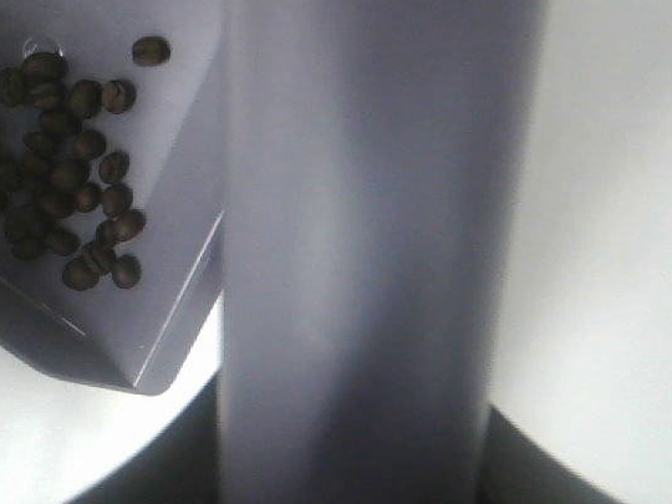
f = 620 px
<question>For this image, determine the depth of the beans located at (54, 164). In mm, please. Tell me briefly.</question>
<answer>Roughly 179 mm.</answer>
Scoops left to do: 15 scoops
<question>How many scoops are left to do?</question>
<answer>There are 15 scoops left to do.</answer>
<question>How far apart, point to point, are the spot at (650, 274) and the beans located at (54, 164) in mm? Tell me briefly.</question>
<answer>approx 173 mm</answer>
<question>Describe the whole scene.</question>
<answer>A grey, angular container or scoop on the left holds a small pile of dark brown coffee beans. A blurry grey shape, very close to the camera, runs down the middle of the view. The background is a plain, pale surface.</answer>
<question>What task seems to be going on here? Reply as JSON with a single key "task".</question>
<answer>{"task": "handling or scooping coffee beans"}</answer>
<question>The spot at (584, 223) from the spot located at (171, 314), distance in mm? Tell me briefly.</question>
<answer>125 mm</answer>
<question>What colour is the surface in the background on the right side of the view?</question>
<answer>The surface is white.</answer>
